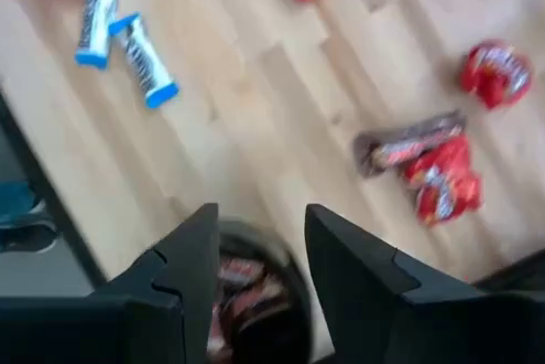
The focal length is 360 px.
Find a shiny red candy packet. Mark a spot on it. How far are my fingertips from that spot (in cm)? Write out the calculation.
Where the fingertips would meet: pixel (271, 223), depth ≈ 10.9 cm
Shiny red candy packet: pixel (497, 75), depth ≈ 31.6 cm
Ahead = object depth - fingertip depth = 31.6 - 10.9 = 20.7 cm
Right of the fingertips ≈ 22.1 cm
Down from the fingertips ≈ -9.6 cm
Straight-line distance = sqrt(ahead^2 + right^2 + down^2) = sqrt(20.7^2 + 22.1^2 + (-9.6)^2) = 31.8 cm
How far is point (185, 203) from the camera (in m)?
0.366
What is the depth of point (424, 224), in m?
0.349
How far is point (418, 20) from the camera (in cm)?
33.6
